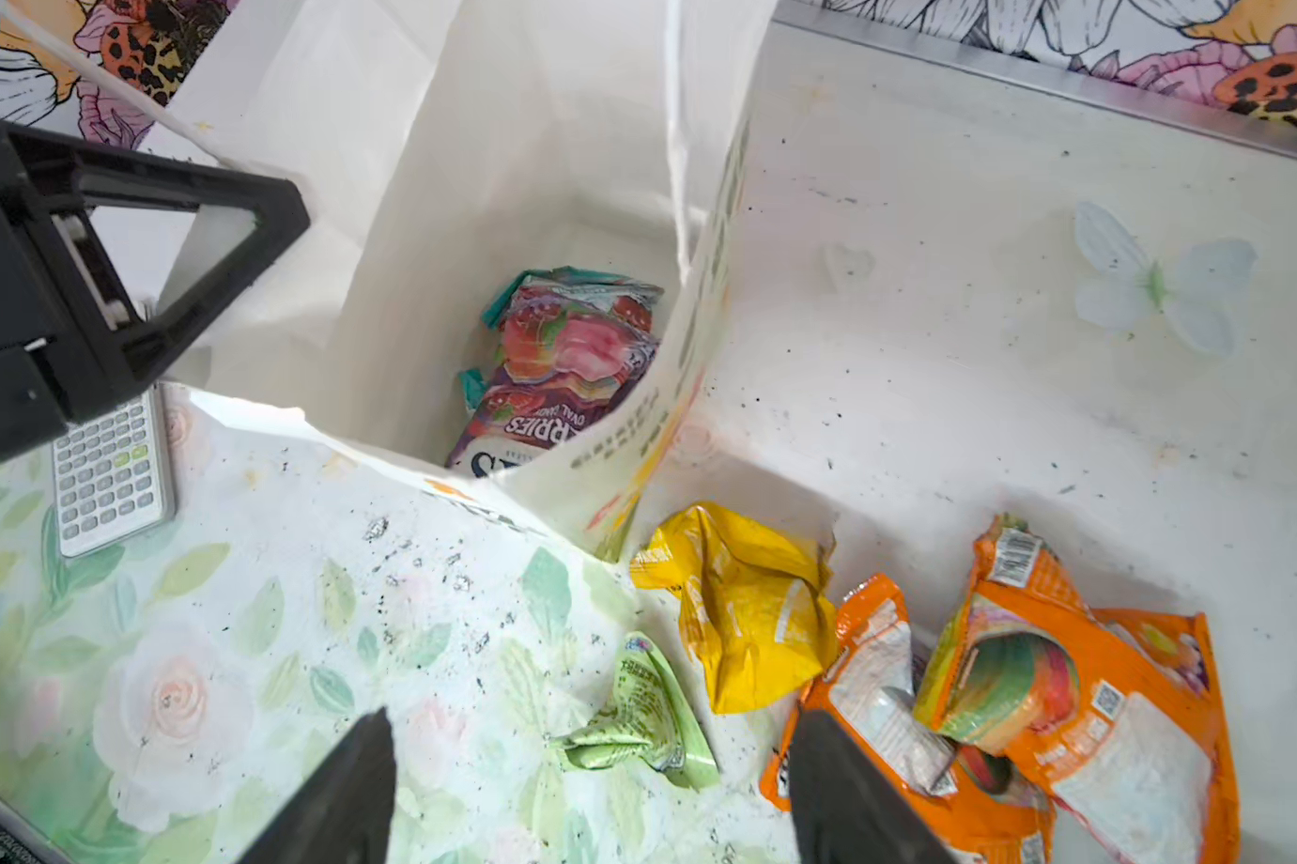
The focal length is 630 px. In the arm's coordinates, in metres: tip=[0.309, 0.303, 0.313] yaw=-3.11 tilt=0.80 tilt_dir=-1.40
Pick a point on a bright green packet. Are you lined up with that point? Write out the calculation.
Bright green packet: pixel (650, 731)
Going straight down, the gripper lands at: (659, 647)
Error right in the image ≈ -0.005 m
Error up in the image ≈ -0.036 m
Image right, in the arm's axes = (cos(yaw), sin(yaw)) = (cos(-3.11), sin(-3.11)) = (-1.000, -0.032)
Image up, in the arm's axes = (-sin(yaw), cos(yaw)) = (0.032, -1.000)
Move = error right × image right + error up × image up = -0.005 × (-1.000, -0.032) + (-0.036) × (0.032, -1.000) = (0.004, 0.036) m
Target = tip + move = (0.309, 0.303) + (0.004, 0.036) = (0.313, 0.339) m
Distance to move = √(0.004² + 0.036²) = 0.036 m
Lined up (within 0.02 m)? 0.036 ≥ 0.02, so no
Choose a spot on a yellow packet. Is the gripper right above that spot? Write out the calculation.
Yellow packet: pixel (744, 578)
Going straight down, the gripper lands at: (659, 647)
Error right in the image ≈ 0.046 m
Error up in the image ≈ 0.033 m
Image right, in the arm's axes = (cos(yaw), sin(yaw)) = (cos(-3.11), sin(-3.11)) = (-1.000, -0.032)
Image up, in the arm's axes = (-sin(yaw), cos(yaw)) = (0.032, -1.000)
Move = error right × image right + error up × image up = 0.046 × (-1.000, -0.032) + 0.033 × (0.032, -1.000) = (-0.045, -0.034) m
Target = tip + move = (0.309, 0.303) + (-0.045, -0.034) = (0.264, 0.269) m
Distance to move = √((-0.045)² + (-0.034)²) = 0.056 m
Lined up (within 0.02 m)? 0.056 ≥ 0.02, so no
